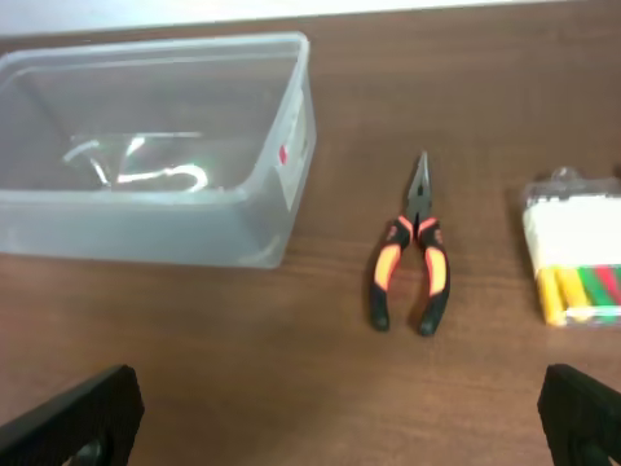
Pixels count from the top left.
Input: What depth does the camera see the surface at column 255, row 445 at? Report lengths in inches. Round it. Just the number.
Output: 10
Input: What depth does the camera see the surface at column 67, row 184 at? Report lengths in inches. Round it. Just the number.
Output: 18
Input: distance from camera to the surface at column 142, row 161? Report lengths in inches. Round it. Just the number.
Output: 18
